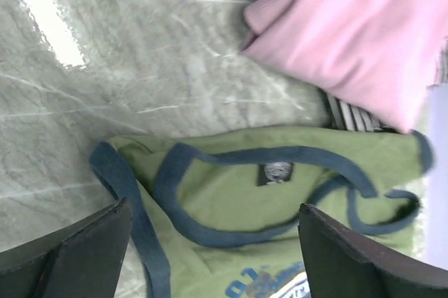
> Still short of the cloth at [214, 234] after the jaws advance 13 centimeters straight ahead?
no
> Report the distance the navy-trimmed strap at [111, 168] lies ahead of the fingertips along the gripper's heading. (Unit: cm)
5.7 centimeters
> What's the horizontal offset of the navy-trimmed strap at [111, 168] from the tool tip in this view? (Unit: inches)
2.9 inches to the left
